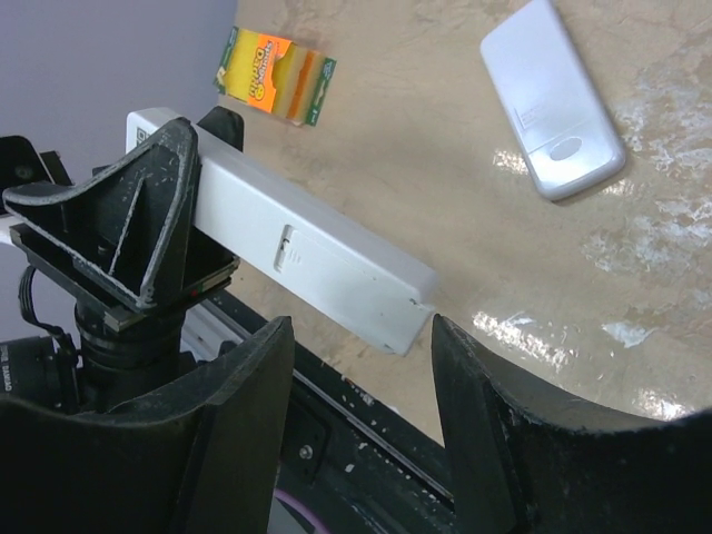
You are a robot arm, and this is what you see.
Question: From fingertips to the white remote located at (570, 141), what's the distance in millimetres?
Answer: 208 mm

